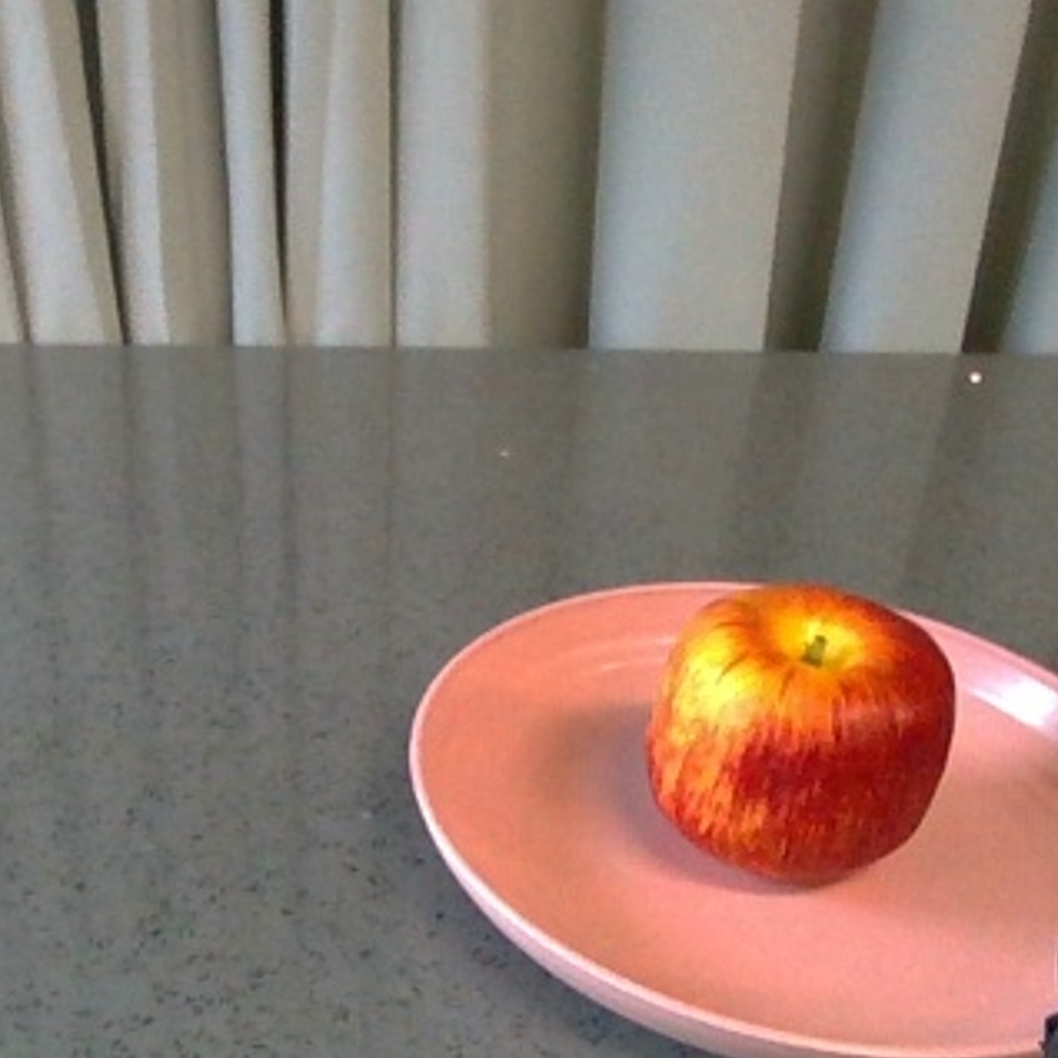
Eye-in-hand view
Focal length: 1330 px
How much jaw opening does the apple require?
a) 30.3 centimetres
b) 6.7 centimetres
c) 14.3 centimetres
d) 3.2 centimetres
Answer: b) 6.7 centimetres
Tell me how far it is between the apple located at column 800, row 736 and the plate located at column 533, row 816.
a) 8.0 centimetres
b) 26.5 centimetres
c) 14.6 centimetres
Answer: a) 8.0 centimetres
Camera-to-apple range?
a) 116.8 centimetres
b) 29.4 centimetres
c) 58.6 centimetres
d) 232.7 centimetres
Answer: b) 29.4 centimetres
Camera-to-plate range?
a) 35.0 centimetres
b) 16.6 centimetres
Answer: a) 35.0 centimetres
